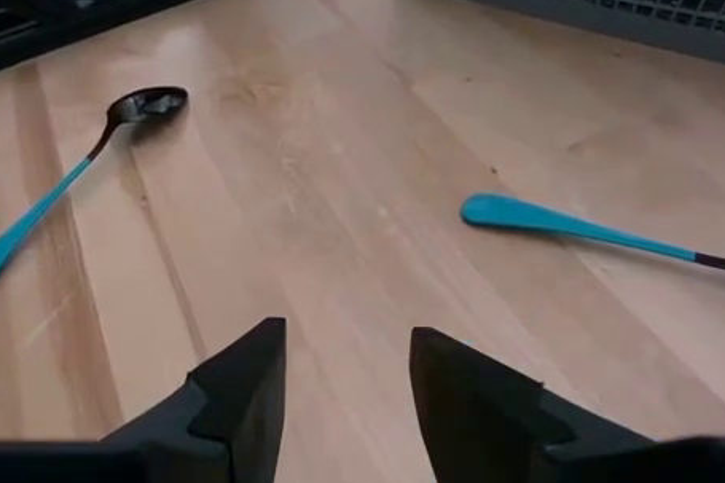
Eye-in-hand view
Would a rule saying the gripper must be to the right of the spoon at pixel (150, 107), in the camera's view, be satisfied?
yes
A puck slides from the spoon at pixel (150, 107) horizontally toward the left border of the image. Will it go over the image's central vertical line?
no
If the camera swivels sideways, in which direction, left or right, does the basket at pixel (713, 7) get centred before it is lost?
right
